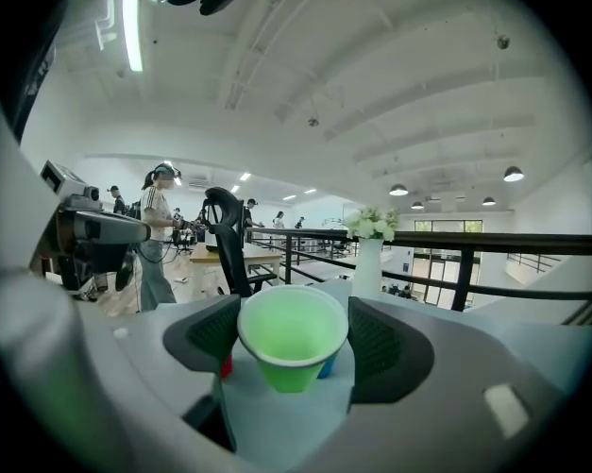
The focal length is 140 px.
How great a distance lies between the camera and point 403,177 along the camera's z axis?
412.5cm

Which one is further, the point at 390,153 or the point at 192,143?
the point at 390,153

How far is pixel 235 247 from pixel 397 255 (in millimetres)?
7351

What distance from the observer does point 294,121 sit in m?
2.800

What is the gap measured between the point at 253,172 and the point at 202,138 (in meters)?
1.220

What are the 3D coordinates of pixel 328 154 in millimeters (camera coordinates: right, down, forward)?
(921, -2334, 3663)

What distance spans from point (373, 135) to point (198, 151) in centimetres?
413.1

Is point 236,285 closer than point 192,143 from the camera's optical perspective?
Yes

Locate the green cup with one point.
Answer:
(294,334)

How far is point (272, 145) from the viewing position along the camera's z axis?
9.269 ft

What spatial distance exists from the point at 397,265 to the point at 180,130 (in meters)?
8.656

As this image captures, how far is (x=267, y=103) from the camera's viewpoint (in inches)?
88.41

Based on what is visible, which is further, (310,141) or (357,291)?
(310,141)

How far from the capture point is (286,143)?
297.7 cm

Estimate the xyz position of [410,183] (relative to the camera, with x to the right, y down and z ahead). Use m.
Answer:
(4.229, -1.912, 4.262)

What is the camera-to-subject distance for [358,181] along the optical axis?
4526 millimetres

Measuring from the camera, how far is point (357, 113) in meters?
2.438

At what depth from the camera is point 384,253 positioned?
231.56 inches
